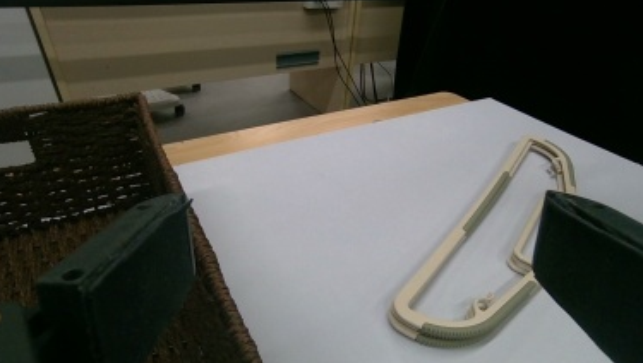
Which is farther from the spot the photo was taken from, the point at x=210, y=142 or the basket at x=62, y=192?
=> the point at x=210, y=142
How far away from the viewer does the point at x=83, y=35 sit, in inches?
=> 47.3 in
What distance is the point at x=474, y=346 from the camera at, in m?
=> 0.280 m
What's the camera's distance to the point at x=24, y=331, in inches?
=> 2.1 in
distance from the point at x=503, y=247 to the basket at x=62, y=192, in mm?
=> 430 mm
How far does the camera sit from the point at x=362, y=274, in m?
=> 0.333 m
